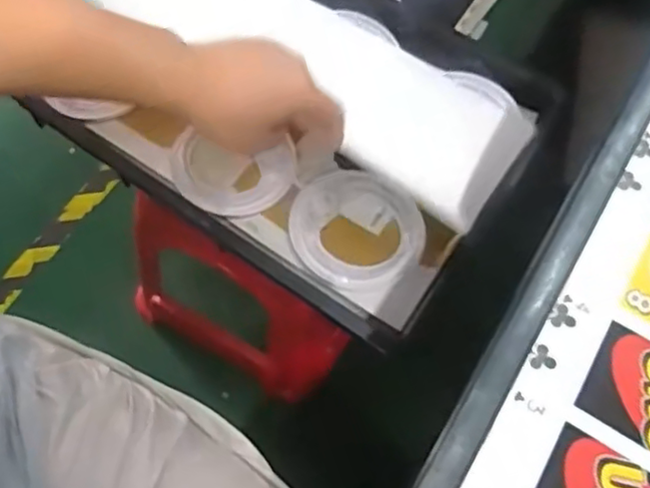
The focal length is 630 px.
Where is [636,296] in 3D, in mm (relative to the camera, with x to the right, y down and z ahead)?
(170, 29, 394)

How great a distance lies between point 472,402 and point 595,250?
0.159 m

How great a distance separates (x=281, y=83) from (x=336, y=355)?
615 millimetres

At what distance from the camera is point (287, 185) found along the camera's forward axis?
67.7 centimetres

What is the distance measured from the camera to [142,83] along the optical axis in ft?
1.310

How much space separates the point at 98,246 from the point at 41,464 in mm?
752

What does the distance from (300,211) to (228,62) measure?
0.254m

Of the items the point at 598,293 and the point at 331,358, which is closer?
the point at 598,293

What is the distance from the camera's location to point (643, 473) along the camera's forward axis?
0.355 m

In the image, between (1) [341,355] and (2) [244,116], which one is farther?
(1) [341,355]

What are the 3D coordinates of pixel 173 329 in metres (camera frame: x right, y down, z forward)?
(-0.255, 0.141, 1.019)

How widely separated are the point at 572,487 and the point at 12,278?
1009 mm

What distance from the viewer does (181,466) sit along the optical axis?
1.564 feet

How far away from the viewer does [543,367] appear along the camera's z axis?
1.217 ft

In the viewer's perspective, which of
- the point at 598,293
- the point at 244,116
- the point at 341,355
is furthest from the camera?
the point at 341,355

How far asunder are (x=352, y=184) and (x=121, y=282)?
0.602m

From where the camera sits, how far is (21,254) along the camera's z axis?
3.597 feet

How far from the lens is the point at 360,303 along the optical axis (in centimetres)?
64.2

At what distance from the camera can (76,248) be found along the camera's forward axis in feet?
3.714

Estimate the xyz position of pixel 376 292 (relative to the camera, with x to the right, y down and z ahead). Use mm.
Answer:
(45, 47, 644)

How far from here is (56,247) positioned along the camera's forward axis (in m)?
1.129

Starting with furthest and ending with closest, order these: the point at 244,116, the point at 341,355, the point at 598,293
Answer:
1. the point at 341,355
2. the point at 244,116
3. the point at 598,293

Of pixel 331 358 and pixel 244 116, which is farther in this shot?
pixel 331 358
